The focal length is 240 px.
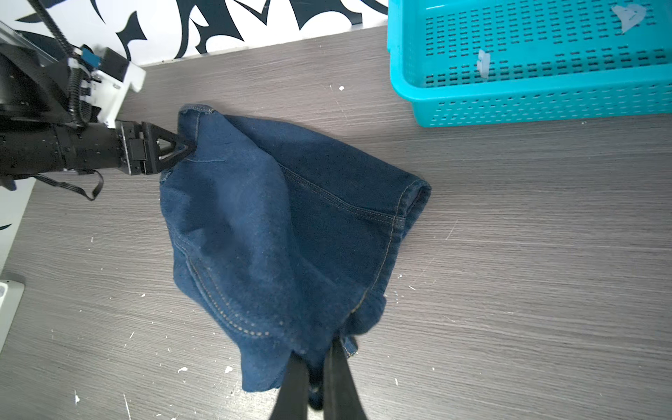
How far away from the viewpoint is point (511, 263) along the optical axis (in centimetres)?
26.2

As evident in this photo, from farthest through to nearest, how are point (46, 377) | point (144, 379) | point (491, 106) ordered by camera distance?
point (46, 377)
point (144, 379)
point (491, 106)

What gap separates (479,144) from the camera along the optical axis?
0.993 ft

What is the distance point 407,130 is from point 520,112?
12.5 cm

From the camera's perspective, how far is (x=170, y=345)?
360 mm

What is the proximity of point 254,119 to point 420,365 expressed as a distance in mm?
420

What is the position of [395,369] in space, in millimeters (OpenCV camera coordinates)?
(81, 168, 269)

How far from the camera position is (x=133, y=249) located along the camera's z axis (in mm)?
432

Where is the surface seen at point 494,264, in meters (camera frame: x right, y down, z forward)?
(0.192, 0.056, 0.266)

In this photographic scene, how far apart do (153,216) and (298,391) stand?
48.6 cm

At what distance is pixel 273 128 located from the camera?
0.400m

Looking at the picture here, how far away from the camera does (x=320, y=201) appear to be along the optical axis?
1.103 feet

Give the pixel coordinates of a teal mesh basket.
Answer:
[527, 98]

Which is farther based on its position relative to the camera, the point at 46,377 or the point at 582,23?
the point at 46,377

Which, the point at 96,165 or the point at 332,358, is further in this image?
the point at 96,165

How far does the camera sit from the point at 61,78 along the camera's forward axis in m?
0.265

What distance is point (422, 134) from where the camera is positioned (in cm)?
32.8

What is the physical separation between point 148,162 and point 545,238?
496 mm
